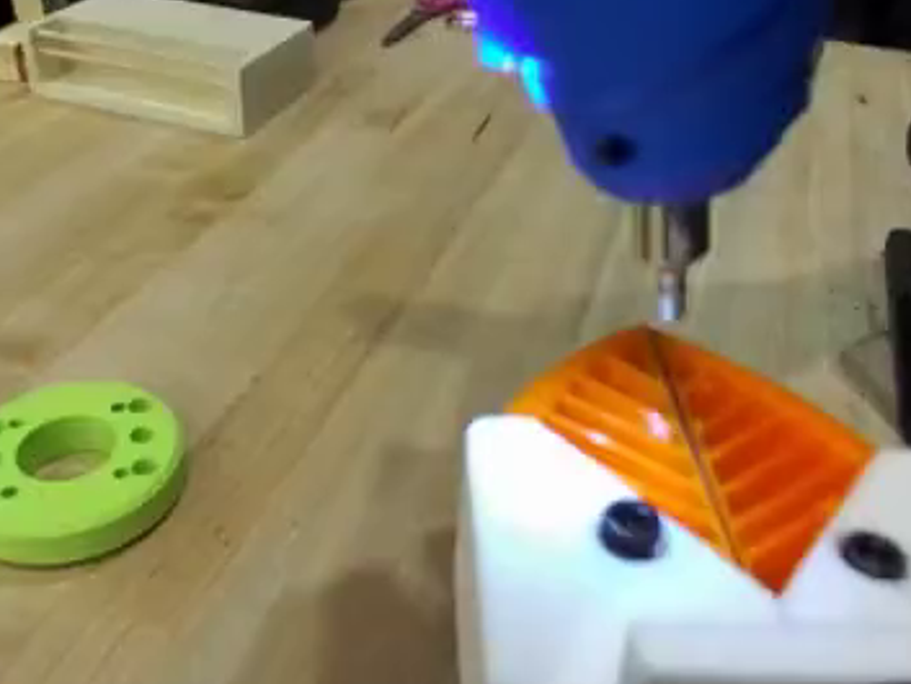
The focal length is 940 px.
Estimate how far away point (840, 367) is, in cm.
46.6
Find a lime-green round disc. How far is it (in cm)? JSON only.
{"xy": [37, 520], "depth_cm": 33.9}
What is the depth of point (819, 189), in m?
0.629
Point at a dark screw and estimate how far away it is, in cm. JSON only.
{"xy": [870, 551], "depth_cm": 11.4}
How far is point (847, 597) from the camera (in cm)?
10.9
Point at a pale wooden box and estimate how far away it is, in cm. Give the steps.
Position in the image: (187, 63)
Edges: (28, 36), (308, 85)
Size in the image = √((308 − 28)² + (85 − 36)²) = 284 px
True size ≈ 21.0 cm
Distance from the camera = focal length × true size ÷ size in the image = 940 × 21.0 ÷ 284 = 69.5 cm
